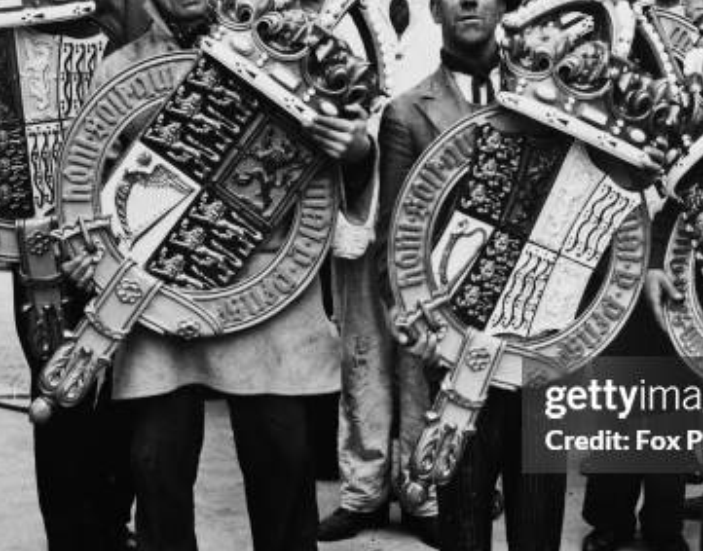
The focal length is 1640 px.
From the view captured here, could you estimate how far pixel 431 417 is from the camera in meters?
4.87

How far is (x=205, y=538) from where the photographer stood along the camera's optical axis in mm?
6200

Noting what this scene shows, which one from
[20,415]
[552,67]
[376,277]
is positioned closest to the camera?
[552,67]

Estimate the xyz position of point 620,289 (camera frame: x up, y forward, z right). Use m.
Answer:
(-0.04, 4.89, 0.81)

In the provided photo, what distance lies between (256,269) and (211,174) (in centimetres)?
33

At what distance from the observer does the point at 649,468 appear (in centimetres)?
614

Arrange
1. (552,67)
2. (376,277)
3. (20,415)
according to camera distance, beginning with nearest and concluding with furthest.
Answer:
(552,67) → (376,277) → (20,415)

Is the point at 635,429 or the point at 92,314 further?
the point at 635,429

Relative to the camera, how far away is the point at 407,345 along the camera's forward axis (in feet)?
16.0

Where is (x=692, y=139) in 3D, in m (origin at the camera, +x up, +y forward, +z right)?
(0.40, 4.82, 1.01)

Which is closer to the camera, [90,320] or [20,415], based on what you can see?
[90,320]

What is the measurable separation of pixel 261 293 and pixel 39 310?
30.2 inches

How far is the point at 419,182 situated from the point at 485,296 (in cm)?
40

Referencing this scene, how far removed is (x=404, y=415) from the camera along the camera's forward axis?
6.18m

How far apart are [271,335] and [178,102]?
784 millimetres

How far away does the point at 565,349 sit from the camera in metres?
4.90

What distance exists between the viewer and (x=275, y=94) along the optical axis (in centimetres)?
480

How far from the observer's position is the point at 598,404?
5714 millimetres

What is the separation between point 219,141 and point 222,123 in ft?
0.18

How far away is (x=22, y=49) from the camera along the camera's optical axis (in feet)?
17.1

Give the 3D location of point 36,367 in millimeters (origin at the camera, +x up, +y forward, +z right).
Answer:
(-301, 5438, -1038)

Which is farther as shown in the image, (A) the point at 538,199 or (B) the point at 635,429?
(B) the point at 635,429

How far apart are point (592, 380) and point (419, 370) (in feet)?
2.23
